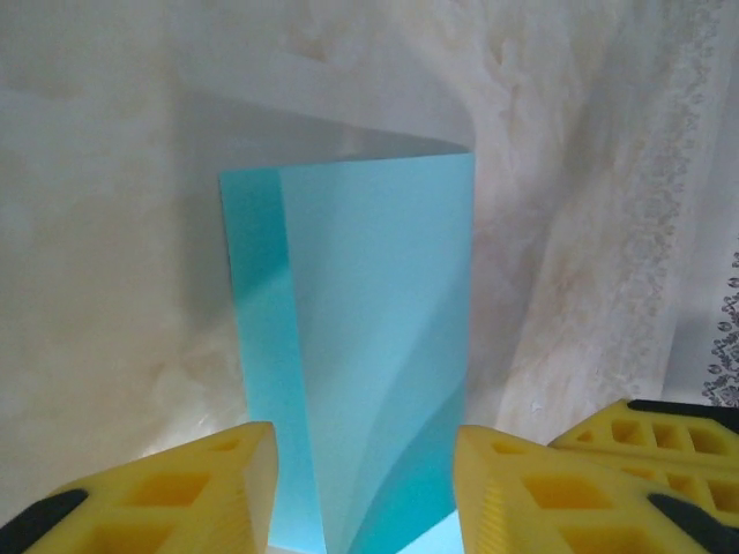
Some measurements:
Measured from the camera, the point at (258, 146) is 10.0 centimetres away.
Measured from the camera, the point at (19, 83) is 6.9 centimetres away.
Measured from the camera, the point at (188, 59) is 8.6 centimetres away.
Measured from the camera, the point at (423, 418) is 14.7 centimetres away.
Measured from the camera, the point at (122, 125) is 8.0 centimetres away.
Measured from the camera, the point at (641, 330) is 42.2 centimetres away.
